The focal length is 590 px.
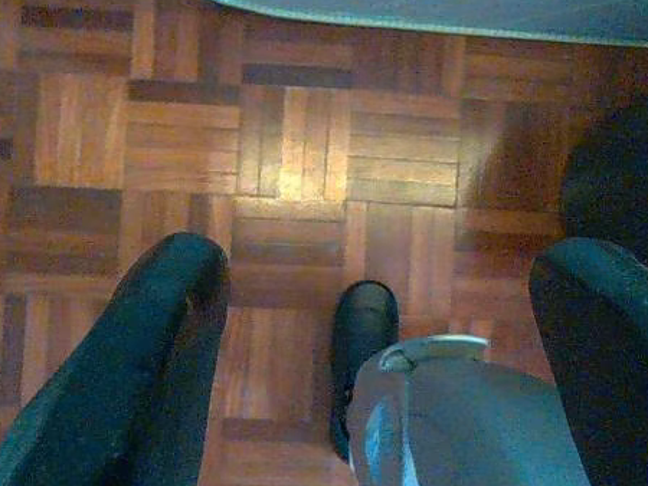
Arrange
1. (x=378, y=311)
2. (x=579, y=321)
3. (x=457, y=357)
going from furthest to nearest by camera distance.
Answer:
1. (x=378, y=311)
2. (x=457, y=357)
3. (x=579, y=321)

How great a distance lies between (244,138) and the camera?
25.38 inches

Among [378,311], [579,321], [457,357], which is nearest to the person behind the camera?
[579,321]

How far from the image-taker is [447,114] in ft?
2.108

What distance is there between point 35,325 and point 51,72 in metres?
0.280

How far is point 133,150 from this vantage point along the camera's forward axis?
2.118ft

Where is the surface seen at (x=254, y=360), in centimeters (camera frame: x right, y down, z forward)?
(-7.8, 13.1, 65.8)

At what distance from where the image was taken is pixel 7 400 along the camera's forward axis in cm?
66.2

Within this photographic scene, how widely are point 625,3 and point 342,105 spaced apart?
0.955 ft

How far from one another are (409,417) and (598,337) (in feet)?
0.749

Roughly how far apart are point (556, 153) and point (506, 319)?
195 millimetres

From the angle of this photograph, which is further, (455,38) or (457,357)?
(455,38)

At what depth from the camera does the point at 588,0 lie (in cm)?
51.8

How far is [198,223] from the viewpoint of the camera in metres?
0.650

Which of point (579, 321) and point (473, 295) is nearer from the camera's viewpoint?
point (579, 321)

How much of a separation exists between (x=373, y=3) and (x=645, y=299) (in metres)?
0.551

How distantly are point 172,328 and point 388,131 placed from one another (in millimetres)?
594

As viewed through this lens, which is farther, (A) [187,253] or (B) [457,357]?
(B) [457,357]

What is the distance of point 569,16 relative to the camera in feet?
1.861

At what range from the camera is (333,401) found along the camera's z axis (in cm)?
65.0

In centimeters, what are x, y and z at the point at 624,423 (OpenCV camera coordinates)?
(3.8, 2.3, 7.4)

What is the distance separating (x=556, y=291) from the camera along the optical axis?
0.318 ft

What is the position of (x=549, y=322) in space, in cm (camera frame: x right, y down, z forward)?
(3.9, 1.4, 10.0)
